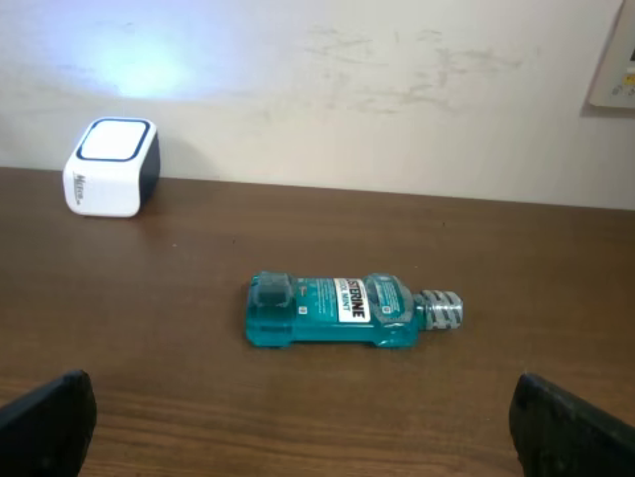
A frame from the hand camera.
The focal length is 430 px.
[request] Estimate depth: pixel column 417, row 363. I need it in meters. No need to be exact.
[reply] 0.34 m
[request] Which is closest to the camera between pixel column 544, row 429 and pixel column 465, row 236?
[reply] pixel column 544, row 429
[request] Range to pixel column 140, row 447 (meters)? No need to be exact.
[reply] 0.26 m
[request] If I'm looking through this camera, how far away is pixel column 252, row 146 (meters)? No need to be exact.
[reply] 0.61 m
[request] How far away does pixel column 412, row 107 sit from the point where this was shot (meters)? No need to be exact.
[reply] 0.57 m
[request] What's the straight distance from pixel column 140, row 447 over to pixel column 585, row 135 (meters)? No need to be exact.
[reply] 0.63 m
[request] Find the depth of pixel column 585, row 135. I need it in meters. No need to be exact.
[reply] 0.58 m
